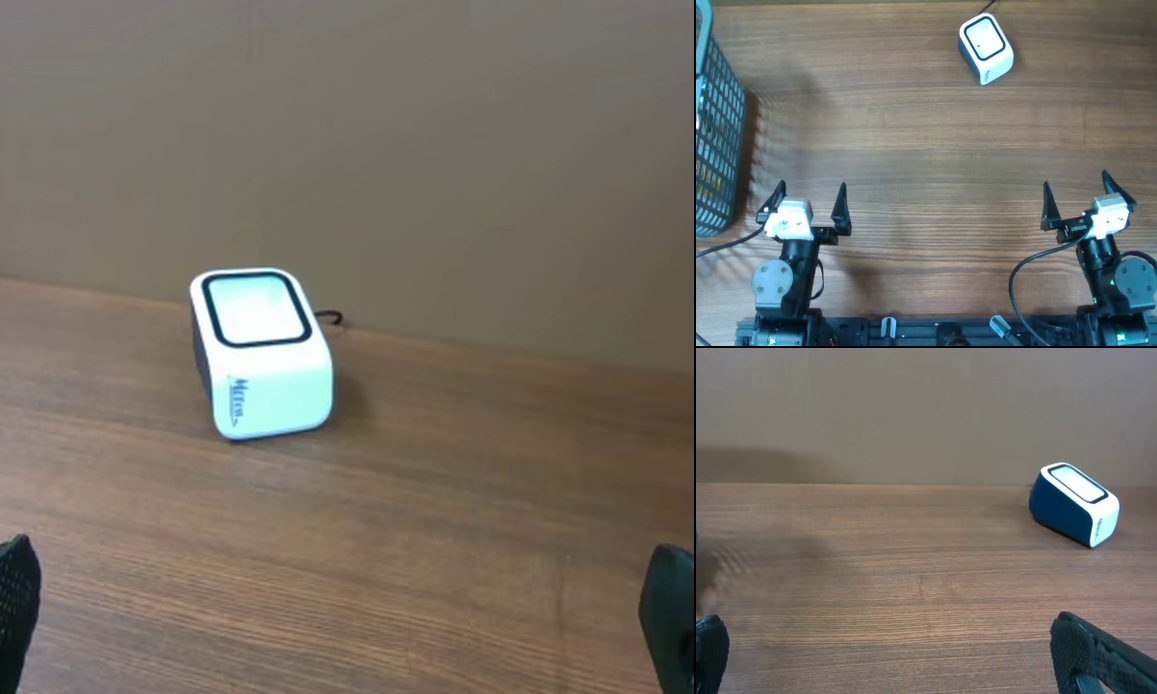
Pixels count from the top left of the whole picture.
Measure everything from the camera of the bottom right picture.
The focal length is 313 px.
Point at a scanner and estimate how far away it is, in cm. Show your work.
Location: (1074, 505)
Edge pixels: (1034, 484), (1116, 524)
Apparent size = sqrt((1116 - 1034)^2 + (524 - 484)^2) = 91 px
Physical size: about 13.3 cm
Depth = focal length * physical size / apparent size = 313 * 13.3 / 91 = 45.7 cm
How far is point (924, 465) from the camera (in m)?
0.625
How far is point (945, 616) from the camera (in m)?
0.331
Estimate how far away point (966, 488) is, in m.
0.626
